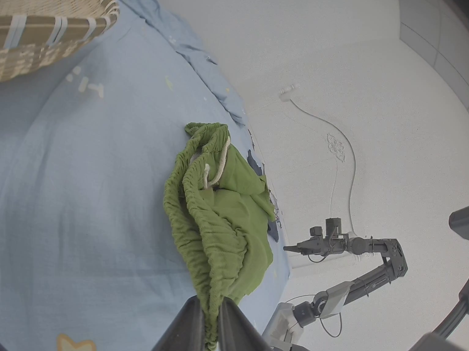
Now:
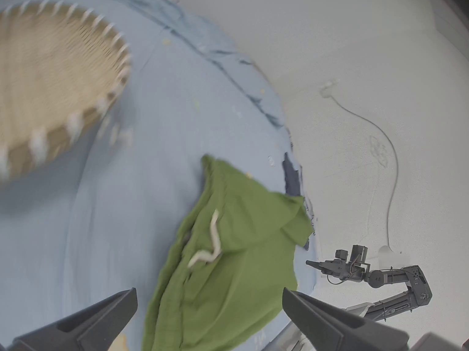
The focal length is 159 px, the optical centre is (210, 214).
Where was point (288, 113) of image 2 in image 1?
[249, 115]
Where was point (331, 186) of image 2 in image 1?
[293, 181]
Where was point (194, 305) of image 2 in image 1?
moved
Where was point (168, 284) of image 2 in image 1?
moved
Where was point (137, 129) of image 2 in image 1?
[108, 87]
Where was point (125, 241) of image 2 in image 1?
[85, 203]
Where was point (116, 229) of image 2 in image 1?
[72, 186]
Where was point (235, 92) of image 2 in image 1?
[202, 85]
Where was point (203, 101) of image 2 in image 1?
[174, 83]
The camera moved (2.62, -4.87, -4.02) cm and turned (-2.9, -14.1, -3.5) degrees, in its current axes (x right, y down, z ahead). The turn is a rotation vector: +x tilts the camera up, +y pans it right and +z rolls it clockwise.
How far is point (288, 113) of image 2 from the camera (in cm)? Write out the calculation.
Match in image 1: (249, 115)
Lens distortion: too large to triangulate
Depth by eye: about 111.2 cm
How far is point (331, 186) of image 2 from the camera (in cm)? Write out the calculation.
Match in image 1: (293, 181)
Lens distortion: too large to triangulate
Depth by eye: about 83.8 cm
